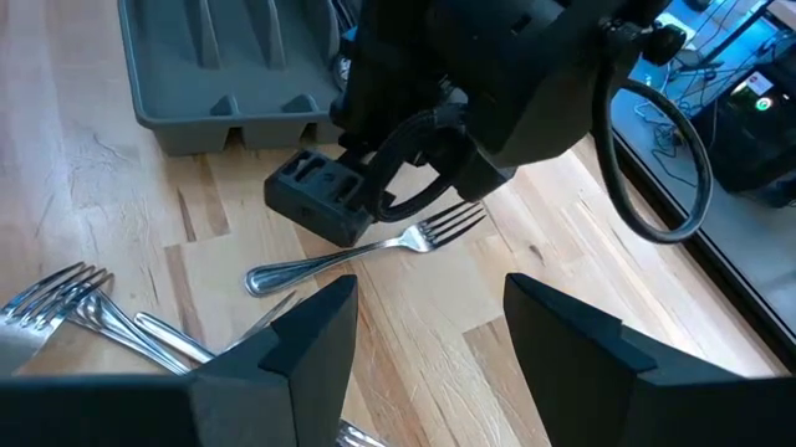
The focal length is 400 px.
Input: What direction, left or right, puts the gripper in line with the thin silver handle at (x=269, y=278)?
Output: left
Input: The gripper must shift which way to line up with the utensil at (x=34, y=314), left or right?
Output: left
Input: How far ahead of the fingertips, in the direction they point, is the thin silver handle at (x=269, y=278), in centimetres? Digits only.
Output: 14.7
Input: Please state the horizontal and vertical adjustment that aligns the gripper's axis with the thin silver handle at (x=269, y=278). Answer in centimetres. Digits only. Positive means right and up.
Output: [-9.9, -7.5]
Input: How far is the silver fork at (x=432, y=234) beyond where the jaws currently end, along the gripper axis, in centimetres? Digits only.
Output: 22.0
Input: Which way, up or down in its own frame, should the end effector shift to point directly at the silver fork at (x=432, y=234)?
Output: down
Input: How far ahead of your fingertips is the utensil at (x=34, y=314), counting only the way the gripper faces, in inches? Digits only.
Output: 3.6
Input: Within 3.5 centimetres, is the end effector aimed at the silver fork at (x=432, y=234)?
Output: no
